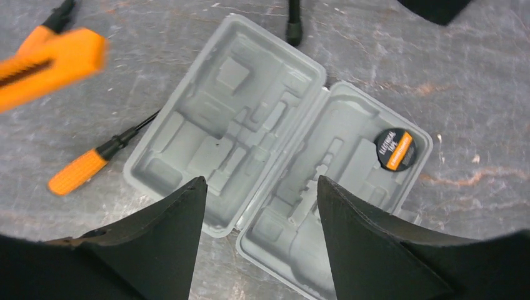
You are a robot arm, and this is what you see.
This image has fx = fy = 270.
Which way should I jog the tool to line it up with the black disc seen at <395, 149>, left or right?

Right

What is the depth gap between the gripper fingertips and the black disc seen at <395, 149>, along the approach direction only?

0.095 m

